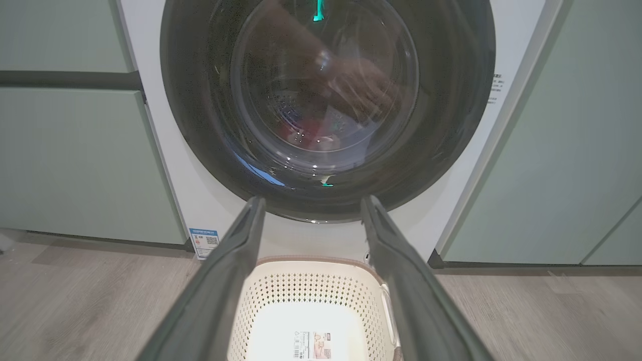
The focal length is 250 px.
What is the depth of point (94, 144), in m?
0.468
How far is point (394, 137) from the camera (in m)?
0.443
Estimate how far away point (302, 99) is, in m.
0.435
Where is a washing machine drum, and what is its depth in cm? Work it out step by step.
Position in the image: (328, 91)
Endpoints: (172, 111), (483, 111)
Apparent size = 483 − 172 = 311 px
Real size ≈ 47.9 cm
Depth = focal length × real size / apparent size = 250 × 47.9 / 311 = 38.5 cm
